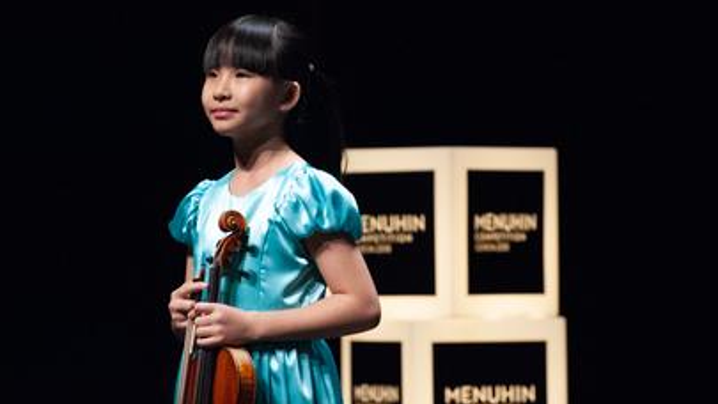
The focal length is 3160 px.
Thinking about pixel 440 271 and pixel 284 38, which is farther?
pixel 440 271

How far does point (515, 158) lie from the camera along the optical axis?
811cm

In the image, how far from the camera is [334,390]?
490 centimetres

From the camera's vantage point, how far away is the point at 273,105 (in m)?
4.97

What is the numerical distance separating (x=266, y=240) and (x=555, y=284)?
3.52 m

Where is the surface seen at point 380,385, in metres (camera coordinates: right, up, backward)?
(0.05, -0.47, -8.12)

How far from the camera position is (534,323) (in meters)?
8.03

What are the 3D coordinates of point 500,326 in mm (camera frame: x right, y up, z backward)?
(359, -317, -8008)

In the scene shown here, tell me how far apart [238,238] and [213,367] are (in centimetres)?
25

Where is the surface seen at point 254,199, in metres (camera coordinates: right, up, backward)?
(-0.16, 0.00, -4.89)

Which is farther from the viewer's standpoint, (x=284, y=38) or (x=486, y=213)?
(x=486, y=213)

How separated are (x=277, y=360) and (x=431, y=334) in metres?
3.17

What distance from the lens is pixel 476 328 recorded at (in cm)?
800

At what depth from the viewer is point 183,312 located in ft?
15.8

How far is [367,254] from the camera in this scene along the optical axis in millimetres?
8117

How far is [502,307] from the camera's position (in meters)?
8.18

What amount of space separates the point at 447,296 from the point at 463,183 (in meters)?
0.30

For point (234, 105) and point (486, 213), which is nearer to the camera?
point (234, 105)

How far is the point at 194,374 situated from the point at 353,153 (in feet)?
11.5

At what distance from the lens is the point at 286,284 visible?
4.82 metres

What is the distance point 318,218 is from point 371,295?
17 centimetres
